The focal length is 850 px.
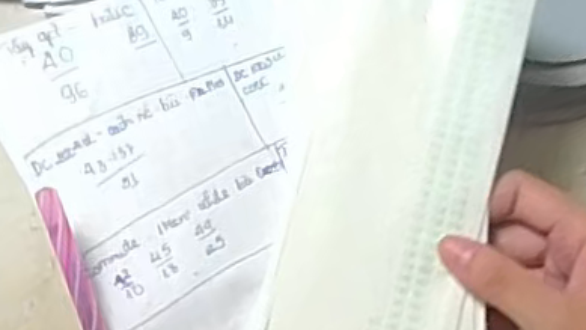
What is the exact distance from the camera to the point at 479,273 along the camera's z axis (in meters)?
0.315

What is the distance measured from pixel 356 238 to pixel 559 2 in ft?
0.544

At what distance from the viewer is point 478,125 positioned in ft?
1.093

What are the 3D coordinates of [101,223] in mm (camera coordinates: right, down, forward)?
(-69, 22, 320)

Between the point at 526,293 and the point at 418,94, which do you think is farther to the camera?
the point at 418,94

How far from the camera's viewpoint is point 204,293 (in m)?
0.331

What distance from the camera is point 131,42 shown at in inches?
13.40

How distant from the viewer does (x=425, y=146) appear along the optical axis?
0.336 metres

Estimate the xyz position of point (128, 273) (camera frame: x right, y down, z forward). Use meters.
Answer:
(-0.059, 0.040, 0.320)

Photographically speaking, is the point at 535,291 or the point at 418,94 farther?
the point at 418,94

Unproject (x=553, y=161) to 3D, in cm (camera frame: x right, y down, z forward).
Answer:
(13.4, -0.2, 42.7)

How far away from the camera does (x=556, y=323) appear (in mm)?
297

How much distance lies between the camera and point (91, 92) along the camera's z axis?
1.080ft

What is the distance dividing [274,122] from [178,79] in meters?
0.041

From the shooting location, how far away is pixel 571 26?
402mm

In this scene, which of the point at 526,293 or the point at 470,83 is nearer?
the point at 526,293

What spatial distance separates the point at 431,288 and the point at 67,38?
166 millimetres

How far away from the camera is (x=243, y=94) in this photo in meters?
0.352

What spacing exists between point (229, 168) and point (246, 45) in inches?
2.01

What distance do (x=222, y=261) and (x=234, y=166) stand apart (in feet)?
0.126

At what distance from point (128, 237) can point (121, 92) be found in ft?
0.181
